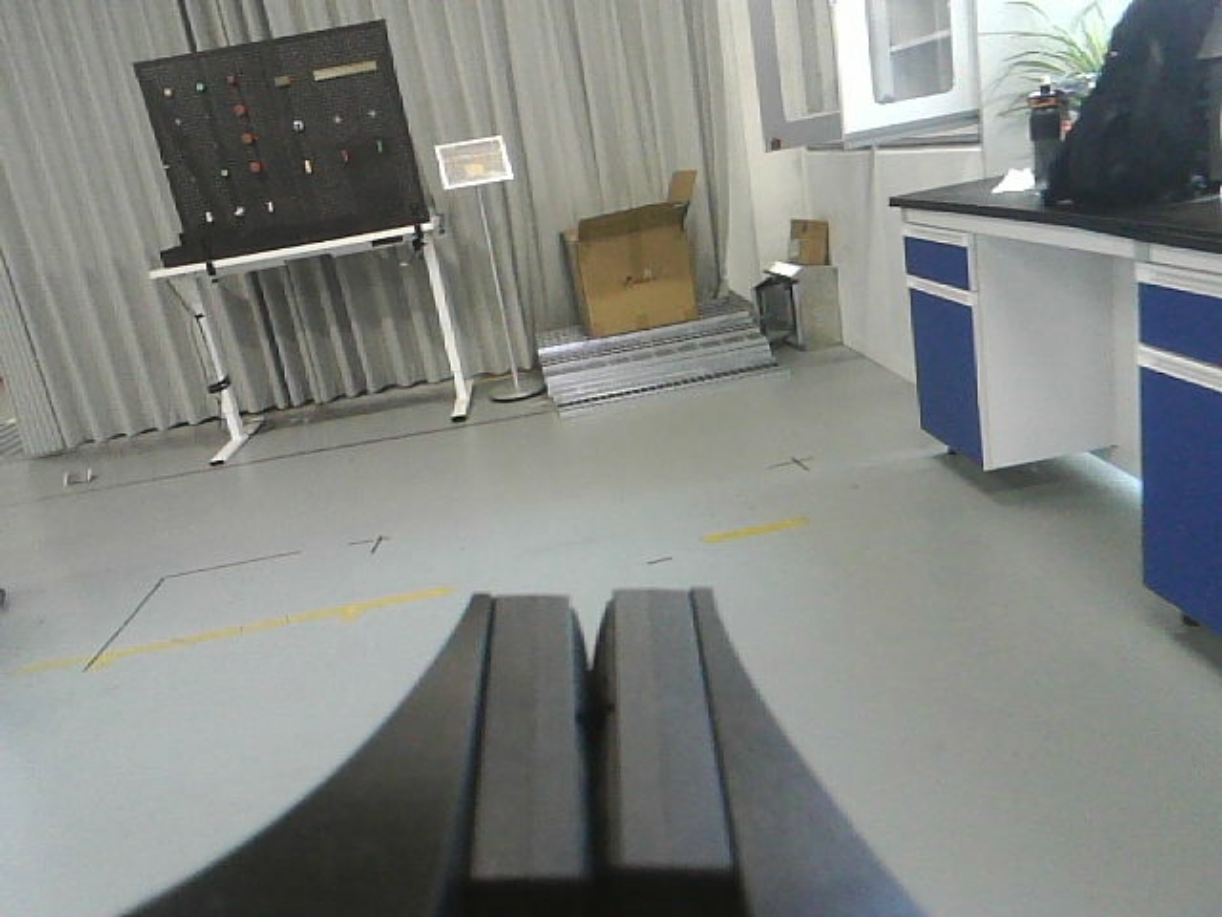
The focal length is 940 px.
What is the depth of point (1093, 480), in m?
2.42
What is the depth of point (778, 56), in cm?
335.7
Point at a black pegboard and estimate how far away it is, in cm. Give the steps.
Pixel: (281, 132)
Endpoints: (164, 162), (405, 121)
Apparent span = √((405 - 164)² + (162 - 121)²) = 244 px
True span ≈ 95.9 cm
Distance from the camera = focal length · true span / apparent span = 940 · 95.9 / 244 = 369.5 cm
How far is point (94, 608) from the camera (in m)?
2.73
